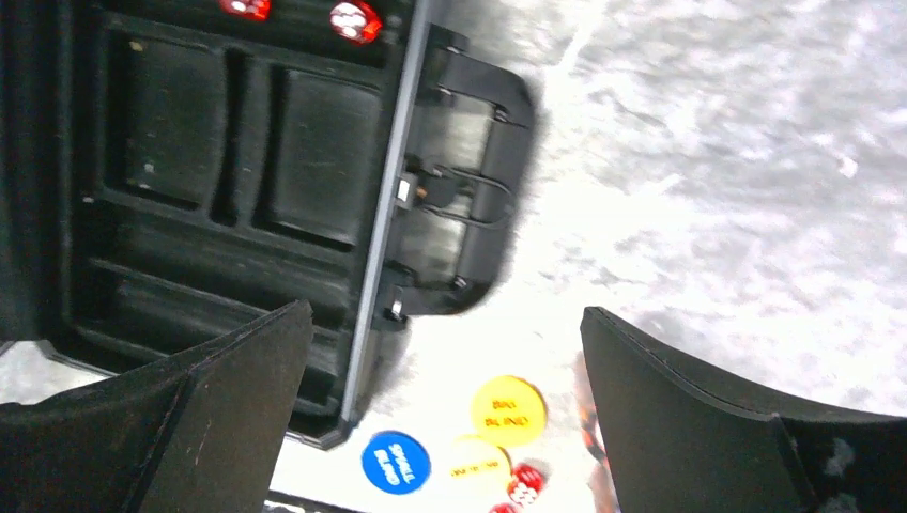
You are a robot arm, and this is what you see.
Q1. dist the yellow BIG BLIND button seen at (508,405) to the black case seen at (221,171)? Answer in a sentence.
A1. The 3D distance between the yellow BIG BLIND button seen at (508,405) and the black case seen at (221,171) comes to 22.9 cm.

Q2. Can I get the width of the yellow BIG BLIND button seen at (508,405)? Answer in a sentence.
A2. The physical width of the yellow BIG BLIND button seen at (508,405) comes out to 4.7 cm.

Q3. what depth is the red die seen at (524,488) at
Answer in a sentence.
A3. The camera sees the red die seen at (524,488) at a depth of 30.6 cm.

